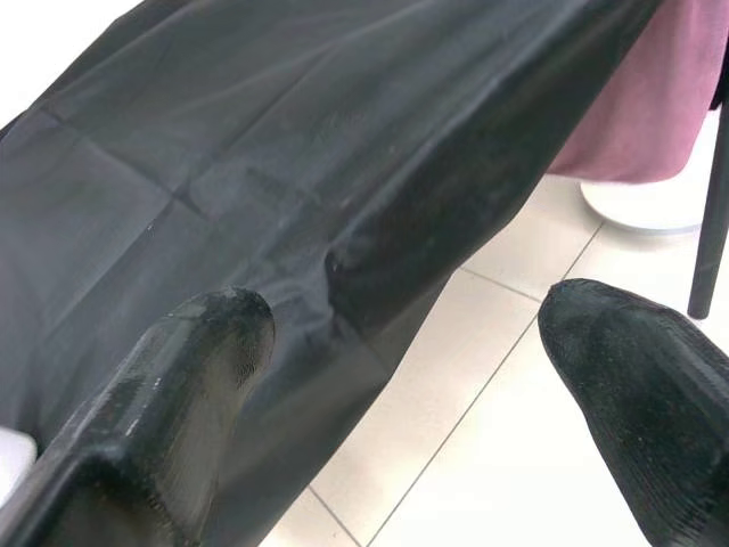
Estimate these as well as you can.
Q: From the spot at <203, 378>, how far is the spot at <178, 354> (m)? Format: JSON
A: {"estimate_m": 0.005}
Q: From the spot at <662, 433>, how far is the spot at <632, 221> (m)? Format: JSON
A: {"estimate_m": 0.903}
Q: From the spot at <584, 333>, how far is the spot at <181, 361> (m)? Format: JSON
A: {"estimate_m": 0.071}
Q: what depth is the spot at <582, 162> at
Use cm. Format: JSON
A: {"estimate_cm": 45.2}
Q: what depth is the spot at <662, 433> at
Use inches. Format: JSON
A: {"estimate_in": 2.6}
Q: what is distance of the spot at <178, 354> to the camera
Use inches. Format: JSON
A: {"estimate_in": 2.7}
